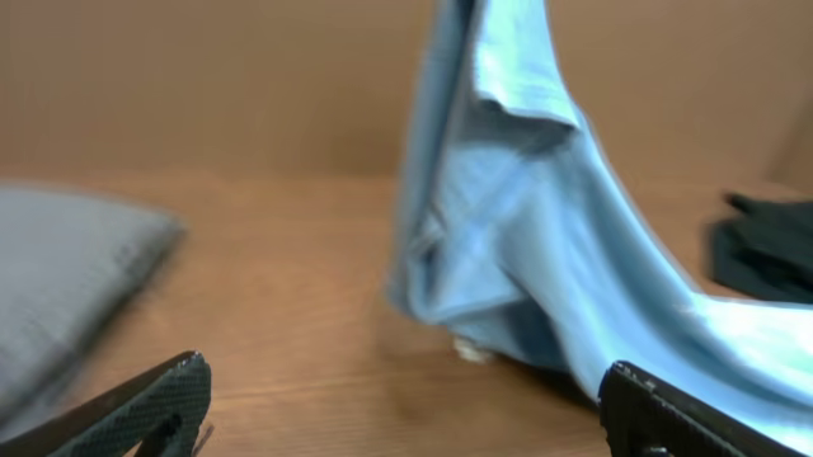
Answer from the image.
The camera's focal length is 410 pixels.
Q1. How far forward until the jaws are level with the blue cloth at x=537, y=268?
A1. About 5.3in

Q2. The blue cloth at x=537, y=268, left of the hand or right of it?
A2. Right

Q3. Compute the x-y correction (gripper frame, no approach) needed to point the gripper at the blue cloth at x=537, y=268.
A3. 3.0in to the right and 2.1in down

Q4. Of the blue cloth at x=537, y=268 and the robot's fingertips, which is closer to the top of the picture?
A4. The blue cloth at x=537, y=268

